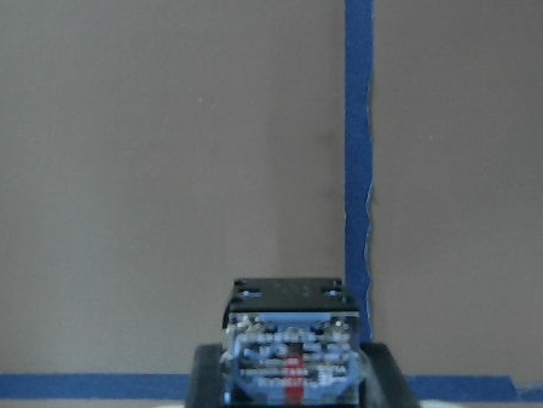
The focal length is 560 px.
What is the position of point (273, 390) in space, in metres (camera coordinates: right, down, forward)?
(0.000, 0.044, 0.136)

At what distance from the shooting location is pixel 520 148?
0.20 meters

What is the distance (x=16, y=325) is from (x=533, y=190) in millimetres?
193

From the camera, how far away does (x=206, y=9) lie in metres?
0.19

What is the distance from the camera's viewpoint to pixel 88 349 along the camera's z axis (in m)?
0.21

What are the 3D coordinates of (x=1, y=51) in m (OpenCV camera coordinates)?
(-0.098, -0.055, 0.198)

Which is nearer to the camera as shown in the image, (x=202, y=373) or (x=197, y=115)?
(x=202, y=373)

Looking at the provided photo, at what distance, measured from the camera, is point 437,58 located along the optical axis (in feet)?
0.64

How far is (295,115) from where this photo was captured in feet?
0.65

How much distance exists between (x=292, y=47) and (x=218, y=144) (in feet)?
0.14

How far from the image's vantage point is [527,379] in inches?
8.11

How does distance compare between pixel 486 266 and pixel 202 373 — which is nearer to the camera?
pixel 202 373

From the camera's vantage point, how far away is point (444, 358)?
206 mm

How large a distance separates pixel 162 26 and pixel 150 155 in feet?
0.15

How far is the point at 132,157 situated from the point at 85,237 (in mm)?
34

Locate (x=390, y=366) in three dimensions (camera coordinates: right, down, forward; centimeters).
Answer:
(3.0, 4.1, 14.5)

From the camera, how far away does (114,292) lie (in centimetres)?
20.7

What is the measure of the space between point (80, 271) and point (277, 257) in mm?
73

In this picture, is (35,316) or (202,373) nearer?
(202,373)

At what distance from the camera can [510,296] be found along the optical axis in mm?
203
